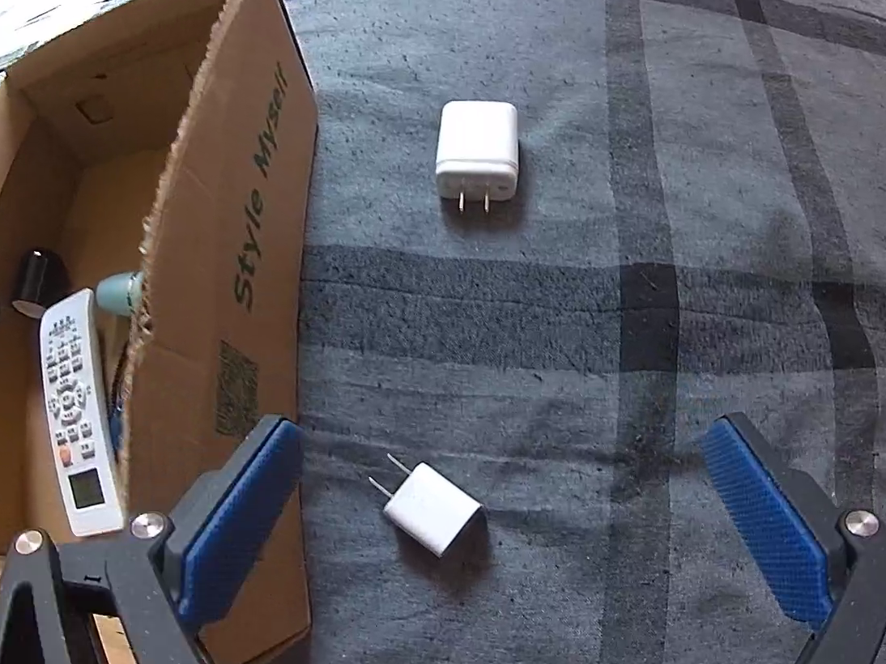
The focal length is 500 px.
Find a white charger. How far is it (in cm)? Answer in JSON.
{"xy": [479, 131], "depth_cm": 25.6}
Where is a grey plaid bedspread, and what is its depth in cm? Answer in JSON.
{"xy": [758, 212], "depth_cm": 25.3}
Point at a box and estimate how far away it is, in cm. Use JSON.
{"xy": [151, 138], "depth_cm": 26.9}
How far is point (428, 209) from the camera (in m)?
0.260
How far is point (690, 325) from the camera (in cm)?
22.5
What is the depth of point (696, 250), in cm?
24.3
